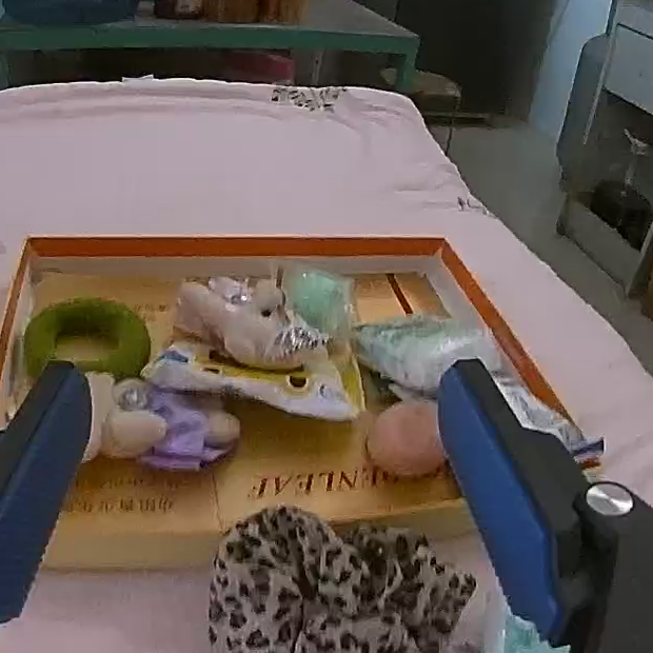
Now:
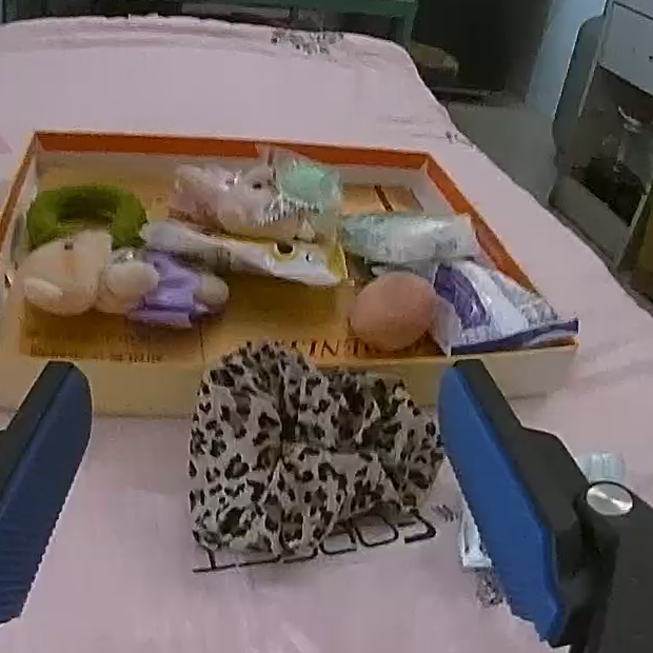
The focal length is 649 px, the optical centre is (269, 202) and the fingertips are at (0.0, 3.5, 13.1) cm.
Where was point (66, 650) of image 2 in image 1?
out of view
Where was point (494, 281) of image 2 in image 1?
[518, 400]
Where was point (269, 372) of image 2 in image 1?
[286, 538]
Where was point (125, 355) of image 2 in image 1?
[136, 502]
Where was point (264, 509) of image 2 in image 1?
out of view
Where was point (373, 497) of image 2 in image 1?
out of view
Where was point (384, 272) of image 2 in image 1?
[403, 396]
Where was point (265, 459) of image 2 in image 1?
[286, 632]
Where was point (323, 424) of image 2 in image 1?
[345, 595]
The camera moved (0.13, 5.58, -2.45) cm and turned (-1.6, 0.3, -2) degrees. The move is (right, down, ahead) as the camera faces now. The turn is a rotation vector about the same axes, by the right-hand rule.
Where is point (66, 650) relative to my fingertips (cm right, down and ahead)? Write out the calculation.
In image 1: out of view, so can't triangulate
Depth by eye ≈ 17.4 cm
Right of the camera ≈ -6.9 cm
Down from the camera ≈ 15.3 cm
Offset = (right, down, depth) − fingertips = (-6.9, 15.3, 17.4) − (0.0, 3.5, 13.1) = (-6.9, 11.8, 4.3) cm
Between the fingers? no
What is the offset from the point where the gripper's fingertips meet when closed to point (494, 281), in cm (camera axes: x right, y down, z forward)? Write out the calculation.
In image 1: (518, 400)
Lens distortion: too large to triangulate
Depth by eye ≈ 33.5 cm
Right of the camera ≈ 12.2 cm
Down from the camera ≈ 4.3 cm
Offset = (right, down, depth) − fingertips = (12.2, 4.3, 33.5) − (0.0, 3.5, 13.1) = (12.2, 0.8, 20.4) cm
Between the fingers? no
